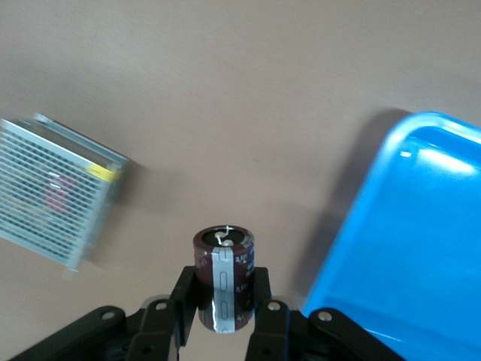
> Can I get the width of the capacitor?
28mm.
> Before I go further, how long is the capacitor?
55mm.
